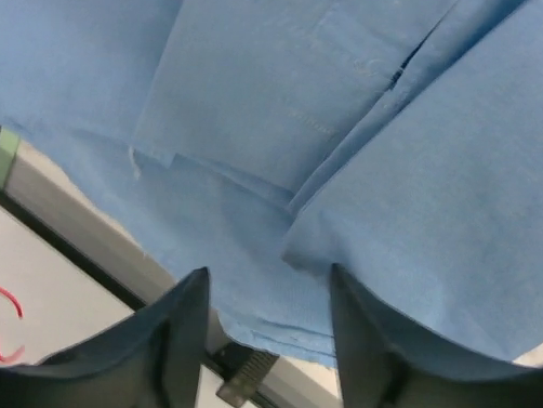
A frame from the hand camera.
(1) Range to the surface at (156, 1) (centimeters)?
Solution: ~14.1 cm
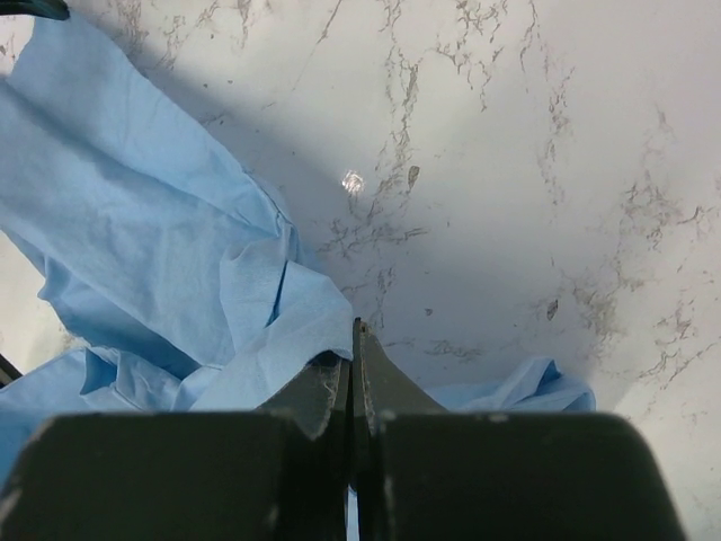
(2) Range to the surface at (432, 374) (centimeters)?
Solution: ~31.5 cm
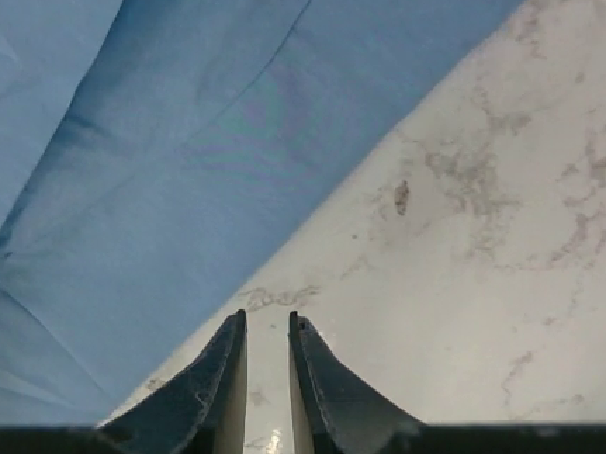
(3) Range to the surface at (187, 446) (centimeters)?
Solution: ~6.4 cm
